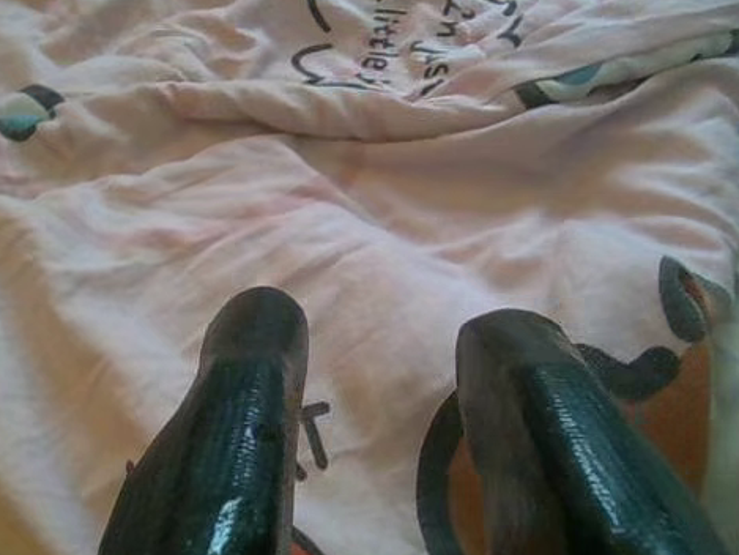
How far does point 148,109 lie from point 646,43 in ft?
0.73

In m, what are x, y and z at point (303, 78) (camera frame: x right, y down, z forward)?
(-0.036, -0.105, 0.338)

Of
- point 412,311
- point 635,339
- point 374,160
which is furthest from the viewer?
point 374,160

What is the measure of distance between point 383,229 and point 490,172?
0.05 metres

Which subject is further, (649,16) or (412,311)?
(649,16)

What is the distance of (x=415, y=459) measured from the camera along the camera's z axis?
0.19m

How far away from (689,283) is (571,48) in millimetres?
135

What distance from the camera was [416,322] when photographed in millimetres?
215

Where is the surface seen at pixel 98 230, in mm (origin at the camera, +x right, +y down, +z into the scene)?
(-108, -18, 248)

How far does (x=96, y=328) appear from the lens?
217 mm

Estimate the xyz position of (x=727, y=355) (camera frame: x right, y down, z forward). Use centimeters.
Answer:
(13.4, 3.0, 24.5)

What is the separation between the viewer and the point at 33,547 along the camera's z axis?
0.18m

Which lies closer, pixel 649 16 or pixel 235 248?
pixel 235 248

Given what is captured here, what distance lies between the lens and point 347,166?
0.927 ft

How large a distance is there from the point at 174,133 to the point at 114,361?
0.12m

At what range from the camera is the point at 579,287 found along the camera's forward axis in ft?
0.70

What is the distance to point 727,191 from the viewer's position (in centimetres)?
25.9

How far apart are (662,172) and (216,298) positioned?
184 mm

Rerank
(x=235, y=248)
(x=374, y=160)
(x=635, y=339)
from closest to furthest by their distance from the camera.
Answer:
(x=635, y=339) → (x=235, y=248) → (x=374, y=160)

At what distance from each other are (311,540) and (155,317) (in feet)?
0.31

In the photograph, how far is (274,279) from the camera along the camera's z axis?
0.23 m

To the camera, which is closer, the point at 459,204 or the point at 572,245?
the point at 572,245

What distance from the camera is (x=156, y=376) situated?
21.0 cm
